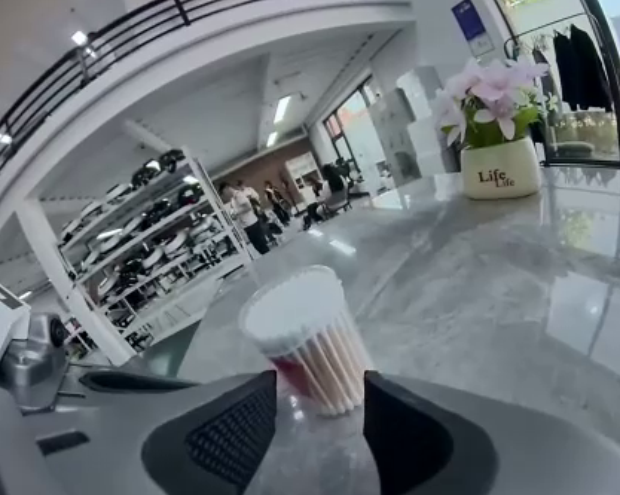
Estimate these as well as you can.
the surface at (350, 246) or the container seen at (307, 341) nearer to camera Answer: the container seen at (307, 341)
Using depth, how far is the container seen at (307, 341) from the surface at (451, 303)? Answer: approximately 12.3 centimetres
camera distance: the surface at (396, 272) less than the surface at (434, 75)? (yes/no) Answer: yes
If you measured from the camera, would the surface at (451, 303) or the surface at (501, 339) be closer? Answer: the surface at (501, 339)
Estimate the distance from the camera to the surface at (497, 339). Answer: approximately 10.4 centimetres
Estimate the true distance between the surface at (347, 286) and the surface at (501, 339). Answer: approximately 15.9 centimetres
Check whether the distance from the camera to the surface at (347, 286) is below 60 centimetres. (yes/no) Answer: yes
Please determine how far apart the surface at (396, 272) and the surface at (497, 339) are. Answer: approximately 12.4 centimetres
